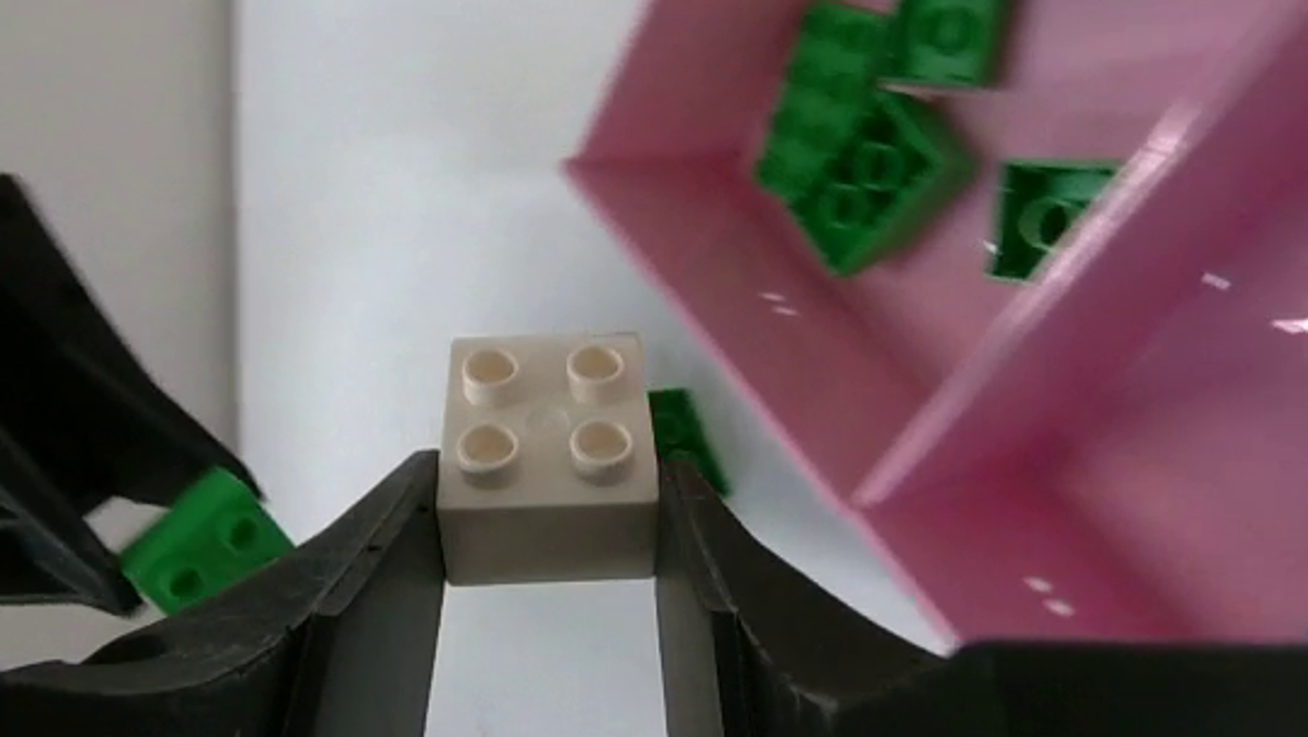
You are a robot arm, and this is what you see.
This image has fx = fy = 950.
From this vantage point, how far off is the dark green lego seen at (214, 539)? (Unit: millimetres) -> It's about 222 mm away.
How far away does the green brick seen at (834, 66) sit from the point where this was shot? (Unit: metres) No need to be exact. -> Close to 0.30 m.
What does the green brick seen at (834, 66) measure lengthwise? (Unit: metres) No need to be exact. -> Best guess, 0.06 m.
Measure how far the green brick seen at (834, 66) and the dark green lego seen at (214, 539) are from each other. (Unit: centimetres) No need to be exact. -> 23 cm
